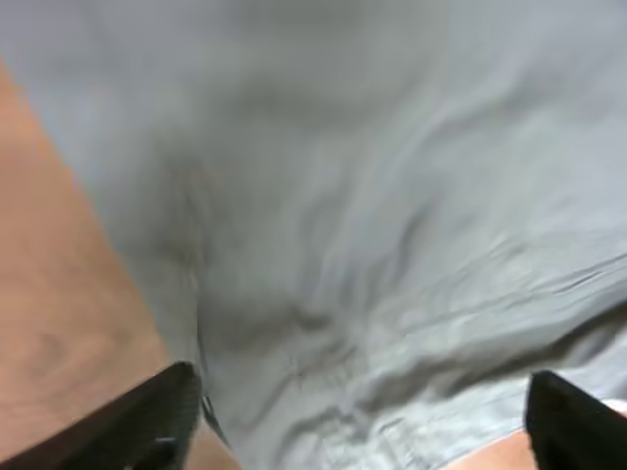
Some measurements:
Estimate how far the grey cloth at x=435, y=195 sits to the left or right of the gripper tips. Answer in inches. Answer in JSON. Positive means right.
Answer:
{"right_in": 1.3}
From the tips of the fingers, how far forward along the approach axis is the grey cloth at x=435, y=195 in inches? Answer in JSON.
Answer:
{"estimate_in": 4.8}
